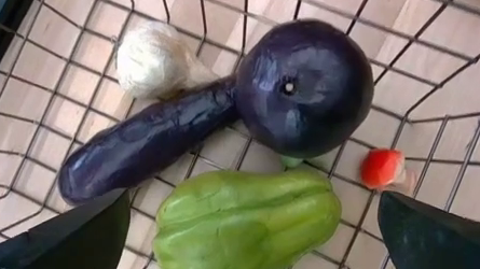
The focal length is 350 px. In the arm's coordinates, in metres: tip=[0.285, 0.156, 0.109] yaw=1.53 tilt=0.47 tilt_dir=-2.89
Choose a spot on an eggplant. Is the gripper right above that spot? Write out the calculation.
Eggplant: at (303, 84)
Spot straight below the gripper: (267, 194)
Offset right in the image ≈ 0.018 m
Offset up in the image ≈ 0.050 m
Image right, in the arm's axes = (cos(yaw), sin(yaw)) = (cos(1.53), sin(1.53)) = (0.041, 0.999)
Image up, in the arm's axes = (-sin(yaw), cos(yaw)) = (-0.999, 0.041)
Move = offset right · image right + offset up · image up = 0.018 · (0.041, 0.999) + 0.050 · (-0.999, 0.041) = (-0.049, 0.020) m
Goal = tip + move = (0.285, 0.156) + (-0.049, 0.020) = (0.236, 0.176) m
Length of the move = √((-0.049)² + 0.020²) = 0.053 m
Lined up (within 0.02 m)? 0.053 ≥ 0.02, so no
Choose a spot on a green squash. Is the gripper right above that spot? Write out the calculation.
Green squash: at (243, 221)
Spot straight below the gripper: (267, 194)
Offset right in the image ≈ -0.011 m
Offset up in the image ≈ -0.013 m
Image right, in the arm's axes = (cos(yaw), sin(yaw)) = (cos(1.53), sin(1.53)) = (0.041, 0.999)
Image up, in the arm's axes = (-sin(yaw), cos(yaw)) = (-0.999, 0.041)
Move = offset right · image right + offset up · image up = -0.011 · (0.041, 0.999) + (-0.013) · (-0.999, 0.041) = (0.013, -0.012) m
Goal = tip + move = (0.285, 0.156) + (0.013, -0.012) = (0.298, 0.144) m
Length of the move = √(0.013² + (-0.012)²) = 0.018 m
Lined up (within 0.02 m)? 0.018 < 0.02, so yes
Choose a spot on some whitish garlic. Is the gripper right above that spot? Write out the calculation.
Whitish garlic: at (160, 68)
Spot straight below the gripper: (267, 194)
Offset right in the image ≈ -0.061 m
Offset up in the image ≈ 0.072 m
Image right, in the arm's axes = (cos(yaw), sin(yaw)) = (cos(1.53), sin(1.53)) = (0.041, 0.999)
Image up, in the arm's axes = (-sin(yaw), cos(yaw)) = (-0.999, 0.041)
Move = offset right · image right + offset up · image up = -0.061 · (0.041, 0.999) + 0.072 · (-0.999, 0.041) = (-0.074, -0.058) m
Goal = tip + move = (0.285, 0.156) + (-0.074, -0.058) = (0.211, 0.098) m
Length of the move = √((-0.074)² + (-0.058)²) = 0.094 m
Lined up (within 0.02 m)? 0.094 ≥ 0.02, so no
